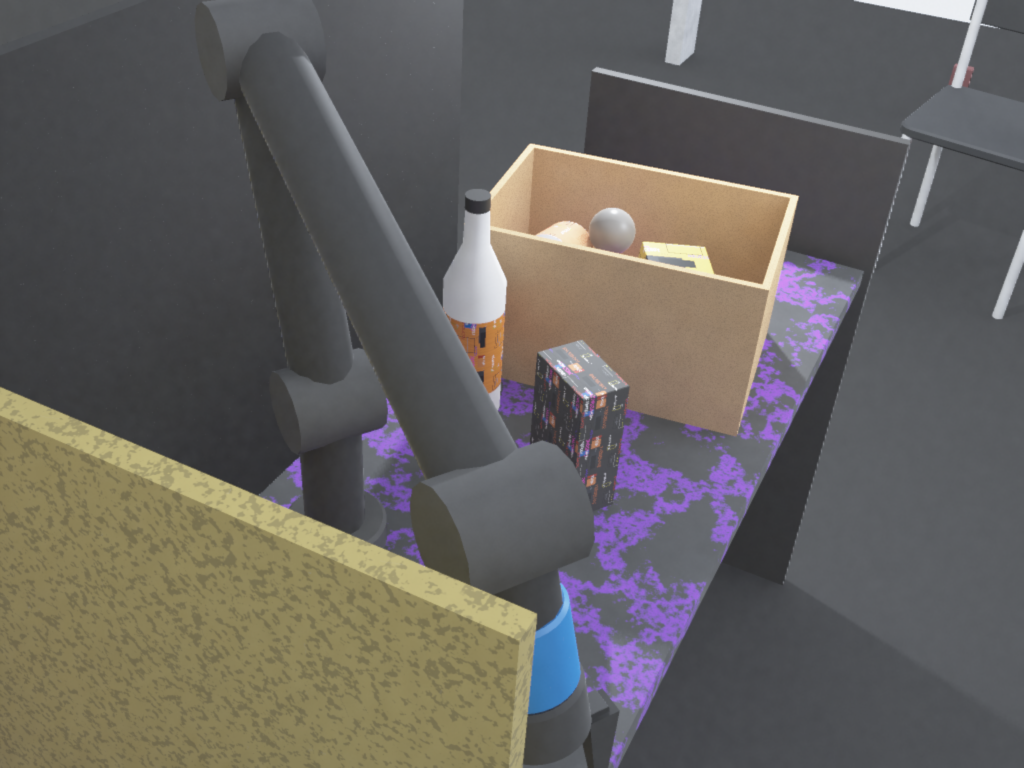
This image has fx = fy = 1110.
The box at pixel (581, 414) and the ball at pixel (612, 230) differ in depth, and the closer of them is the box.
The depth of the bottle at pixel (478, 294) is 1.3 meters.
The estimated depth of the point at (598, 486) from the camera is 1.3 meters.
